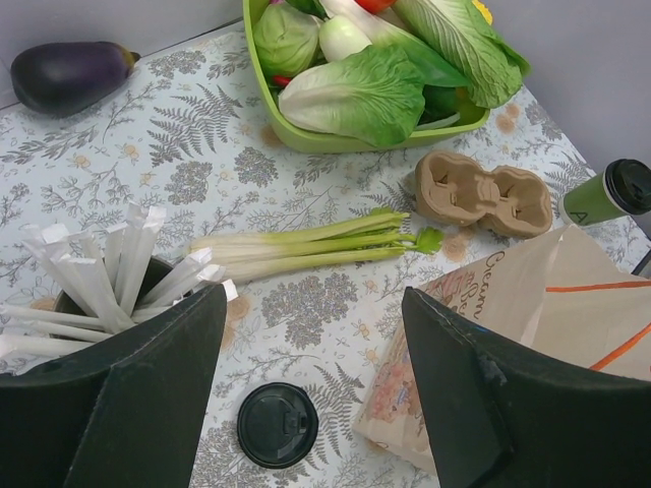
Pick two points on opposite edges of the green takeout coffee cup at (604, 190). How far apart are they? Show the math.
Actual span ≈ 7.3 cm
Edges: (601, 173), (610, 218)
Span in the image = √((610 - 601)² + (218 - 173)²) = 46 px
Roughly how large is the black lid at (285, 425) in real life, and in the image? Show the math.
Actual span ≈ 9.1 cm
Edges: (237, 425), (317, 425)
Span in the image = 317 - 237 = 80 px
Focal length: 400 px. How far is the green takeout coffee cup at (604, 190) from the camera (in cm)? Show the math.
Distance from the camera = focal length × actual span / span in the image = 400 × 7.3 / 46 = 63.5 cm
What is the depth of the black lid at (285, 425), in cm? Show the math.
Distance from the camera = focal length × actual span / span in the image = 400 × 9.1 / 80 = 45.5 cm
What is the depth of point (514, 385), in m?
0.067
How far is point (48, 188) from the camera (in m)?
0.469
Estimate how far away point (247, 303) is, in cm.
49.6
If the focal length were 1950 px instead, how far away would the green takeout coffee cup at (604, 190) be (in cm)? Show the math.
Distance from the camera = focal length × actual span / span in the image = 1950 × 7.3 / 46 = 309.5 cm
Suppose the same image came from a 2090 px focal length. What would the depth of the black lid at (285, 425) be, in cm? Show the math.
Distance from the camera = focal length × actual span / span in the image = 2090 × 9.1 / 80 = 237.7 cm
